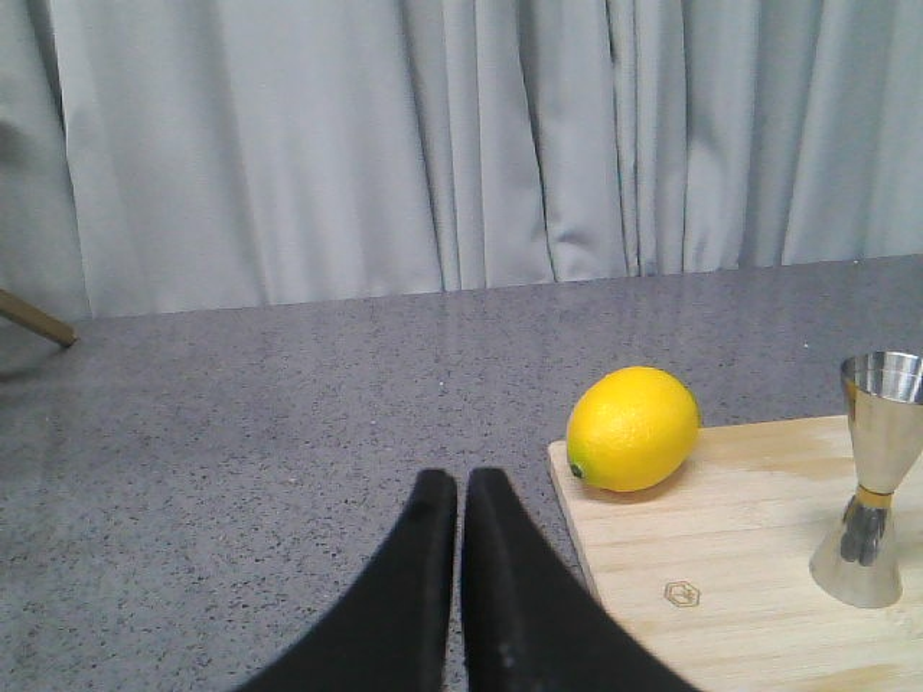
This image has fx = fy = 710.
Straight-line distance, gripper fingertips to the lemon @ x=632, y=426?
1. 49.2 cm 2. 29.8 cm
2.
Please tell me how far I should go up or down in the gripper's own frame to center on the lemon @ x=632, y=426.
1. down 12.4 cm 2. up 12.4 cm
1.
